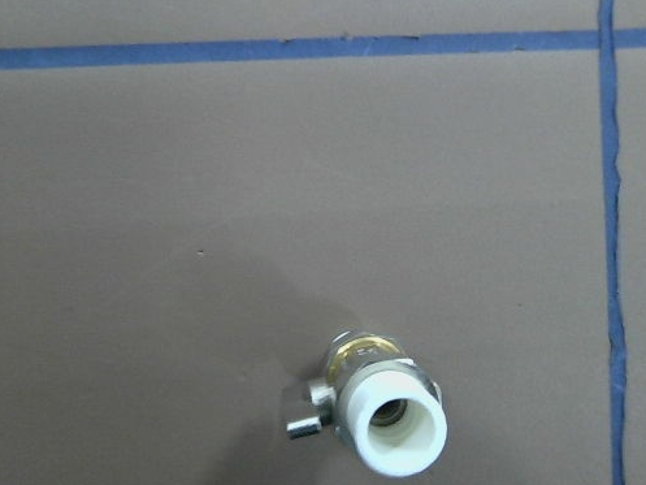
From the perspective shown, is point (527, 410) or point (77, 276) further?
point (527, 410)

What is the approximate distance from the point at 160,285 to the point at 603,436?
246 mm

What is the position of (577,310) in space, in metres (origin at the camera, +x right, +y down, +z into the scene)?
(0.134, 0.036, 0.320)

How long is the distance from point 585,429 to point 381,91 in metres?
0.207

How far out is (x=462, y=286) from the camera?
0.312m

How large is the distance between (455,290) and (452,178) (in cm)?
5.7

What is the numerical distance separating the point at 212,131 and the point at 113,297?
3.71 inches

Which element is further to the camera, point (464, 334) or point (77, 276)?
point (464, 334)

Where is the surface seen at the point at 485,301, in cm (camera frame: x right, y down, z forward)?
(8.4, 3.0, 31.4)

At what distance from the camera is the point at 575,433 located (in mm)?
321

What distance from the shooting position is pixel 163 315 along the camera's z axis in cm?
29.5

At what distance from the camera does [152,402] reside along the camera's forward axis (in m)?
0.295

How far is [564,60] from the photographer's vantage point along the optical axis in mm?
317

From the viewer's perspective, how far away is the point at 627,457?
1.065 feet

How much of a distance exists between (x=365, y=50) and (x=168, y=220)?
129mm

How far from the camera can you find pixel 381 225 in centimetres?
30.7

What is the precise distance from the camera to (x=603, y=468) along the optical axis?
1.059 ft

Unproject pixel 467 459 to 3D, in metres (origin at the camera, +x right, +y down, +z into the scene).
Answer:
(0.075, 0.114, 0.314)

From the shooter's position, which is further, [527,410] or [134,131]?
[527,410]

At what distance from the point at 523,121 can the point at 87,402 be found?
260mm

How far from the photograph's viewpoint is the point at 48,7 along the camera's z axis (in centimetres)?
28.7
